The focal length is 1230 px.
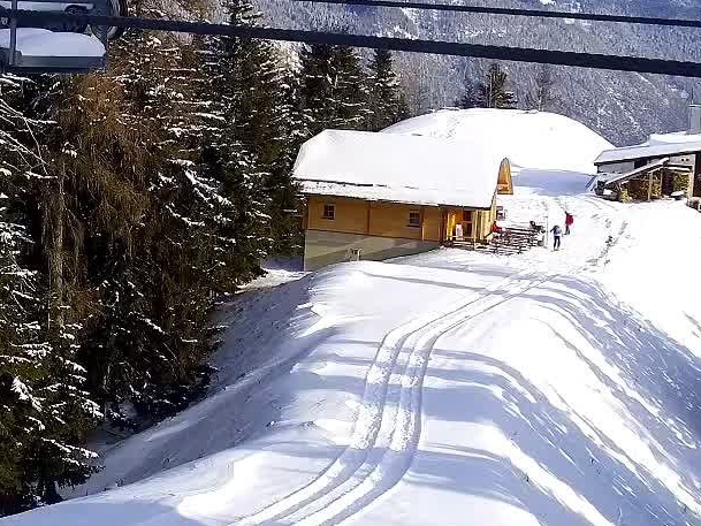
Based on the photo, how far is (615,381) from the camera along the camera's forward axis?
38.0 meters

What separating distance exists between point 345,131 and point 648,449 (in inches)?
975

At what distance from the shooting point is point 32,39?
10.1 m

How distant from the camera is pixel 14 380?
27.1 meters

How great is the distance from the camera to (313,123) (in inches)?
2551

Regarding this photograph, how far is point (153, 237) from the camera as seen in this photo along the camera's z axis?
3534 centimetres

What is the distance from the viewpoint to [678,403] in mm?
40903

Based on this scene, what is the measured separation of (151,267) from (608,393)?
13574 mm

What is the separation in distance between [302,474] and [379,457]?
2.07 m

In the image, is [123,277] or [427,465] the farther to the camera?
[123,277]

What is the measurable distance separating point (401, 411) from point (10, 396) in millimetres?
8786

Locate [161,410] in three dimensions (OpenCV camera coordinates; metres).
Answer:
(-5.53, 4.34, 35.87)

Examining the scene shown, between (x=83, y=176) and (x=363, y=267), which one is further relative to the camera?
(x=363, y=267)

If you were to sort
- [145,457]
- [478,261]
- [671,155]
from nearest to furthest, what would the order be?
[145,457], [478,261], [671,155]

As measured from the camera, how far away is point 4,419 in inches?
1064

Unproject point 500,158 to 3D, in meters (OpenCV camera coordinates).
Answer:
(6.45, -4.57, 54.78)

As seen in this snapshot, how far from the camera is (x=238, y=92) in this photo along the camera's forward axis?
49206mm

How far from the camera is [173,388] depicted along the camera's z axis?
3572cm

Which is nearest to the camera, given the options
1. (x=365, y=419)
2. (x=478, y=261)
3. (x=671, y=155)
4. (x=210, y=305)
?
(x=365, y=419)

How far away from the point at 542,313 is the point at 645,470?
7893 millimetres

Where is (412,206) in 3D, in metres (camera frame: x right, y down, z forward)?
(2.54, -2.34, 51.71)

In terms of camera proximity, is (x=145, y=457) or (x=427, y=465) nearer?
(x=427, y=465)

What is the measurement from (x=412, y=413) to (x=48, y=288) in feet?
35.3
